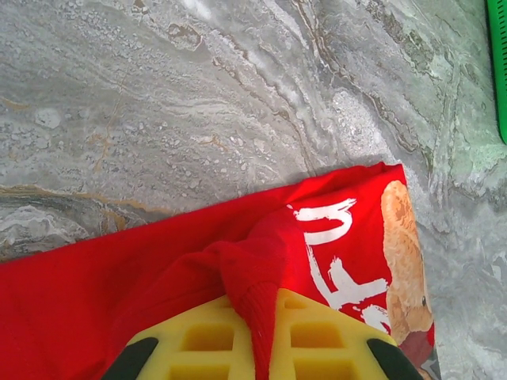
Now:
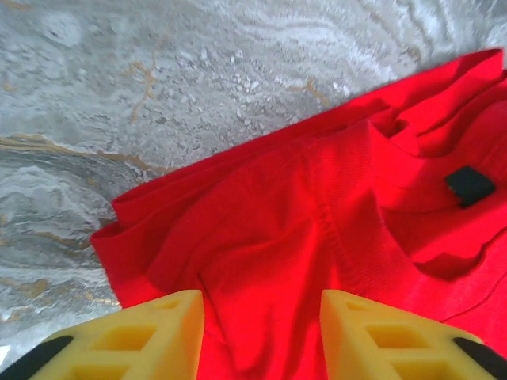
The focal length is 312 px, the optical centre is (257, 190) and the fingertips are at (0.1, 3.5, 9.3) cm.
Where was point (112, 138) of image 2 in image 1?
[82, 183]
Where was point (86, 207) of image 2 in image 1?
[66, 231]
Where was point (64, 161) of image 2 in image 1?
[50, 201]
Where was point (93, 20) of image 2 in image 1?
[68, 111]
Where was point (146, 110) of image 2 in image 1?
[105, 164]
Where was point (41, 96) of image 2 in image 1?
[34, 160]
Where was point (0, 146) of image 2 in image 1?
[6, 193]
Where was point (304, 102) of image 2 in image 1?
[212, 151]
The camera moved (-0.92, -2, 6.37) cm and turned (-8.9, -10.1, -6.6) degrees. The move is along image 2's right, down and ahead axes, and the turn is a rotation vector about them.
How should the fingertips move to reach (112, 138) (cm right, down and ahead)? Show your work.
In image 1: (82, 183)
Lens distortion: small
With the camera's turn undone = (82, 183) rotated by (8.9, 10.1, 6.6) degrees = (150, 120)
Parallax in x = 150 - 112 = 38 px
Pixels from centre = 150 - 257 = -107 px
Depth = (focal length × move right - pixels from centre × move ahead) / parallax = (312 × (-0.92) - (-107) × 6.37) / 38 = (-287.04 - (-681.59)) / 38 = 394.55 / 38 = 10.4 cm
Right of the camera = (x - centre x) × depth / focal length = (112 - 257) × 10.4 / 312 = -4.8 cm
Down from the camera = (y - centre y) × depth / focal length = (138 - 190) × 10.4 / 312 = -1.7 cm
Offset = (right, down, depth) - fingertips = (-4.8, -1.7, 10.4) - (0.1, 3.5, 9.3) = (-4.9, -5.2, 1.1) cm
If I closed now, would that point be between the fingertips? no
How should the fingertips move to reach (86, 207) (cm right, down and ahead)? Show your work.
In image 1: (66, 231)
Lens distortion: small
With the camera's turn undone = (66, 231) rotated by (8.9, 10.1, 6.6) degrees = (135, 164)
Parallax in x = 135 - 86 = 49 px
Pixels from centre = 135 - 257 = -122 px
Depth = (focal length × move right - pixels from centre × move ahead) / parallax = (312 × (-0.92) - (-122) × 6.37) / 49 = (-287.04 - (-777.14)) / 49 = 490.1 / 49 = 10.0 cm
Right of the camera = (x - centre x) × depth / focal length = (86 - 257) × 10.0 / 312 = -5.5 cm
Down from the camera = (y - centre y) × depth / focal length = (207 - 190) × 10.0 / 312 = 0.5 cm
Offset = (right, down, depth) - fingertips = (-5.5, 0.5, 10.0) - (0.1, 3.5, 9.3) = (-5.6, -3.0, 0.7) cm
If I closed now, would that point be between the fingertips? no
